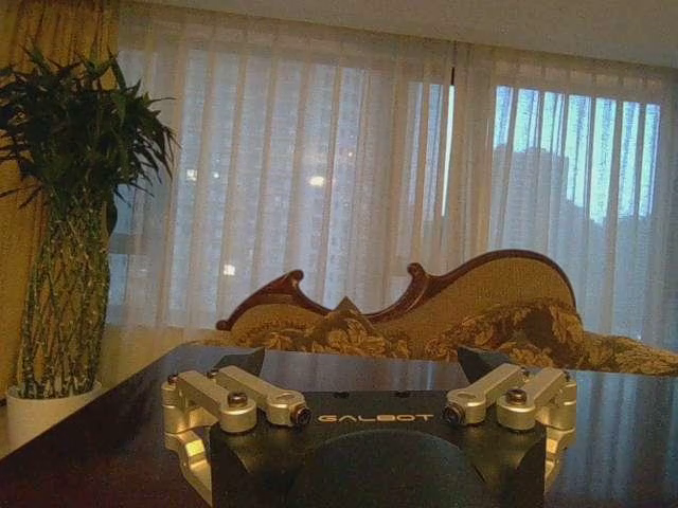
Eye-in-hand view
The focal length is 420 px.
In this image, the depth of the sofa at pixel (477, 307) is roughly 1.8 m.
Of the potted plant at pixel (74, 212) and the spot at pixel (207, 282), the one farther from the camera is the spot at pixel (207, 282).
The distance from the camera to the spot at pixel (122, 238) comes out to 2.4 m.
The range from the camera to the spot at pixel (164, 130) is 1.8 m.
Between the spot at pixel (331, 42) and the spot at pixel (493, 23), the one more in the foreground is the spot at pixel (493, 23).
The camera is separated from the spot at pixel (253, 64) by 2.5 m.
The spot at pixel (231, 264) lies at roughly 2.5 m from the camera.
